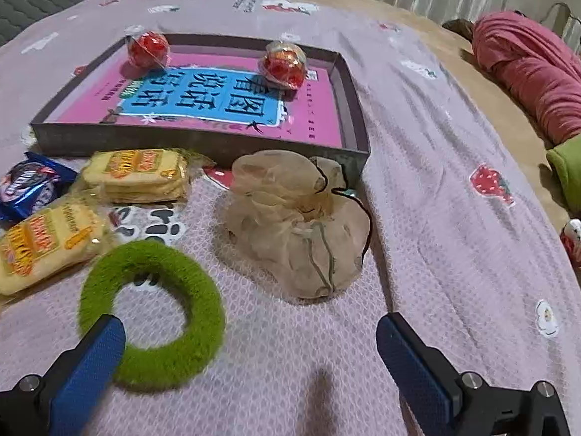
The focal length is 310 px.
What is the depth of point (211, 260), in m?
0.175
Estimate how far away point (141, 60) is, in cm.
30.6
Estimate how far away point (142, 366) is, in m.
0.115
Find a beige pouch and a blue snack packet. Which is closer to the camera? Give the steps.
Beige pouch: at (290, 216), depth ≈ 16.4 cm
Blue snack packet: at (38, 180), depth ≈ 18.7 cm
Compare the depths: 16.4 < 18.7
Answer: beige pouch
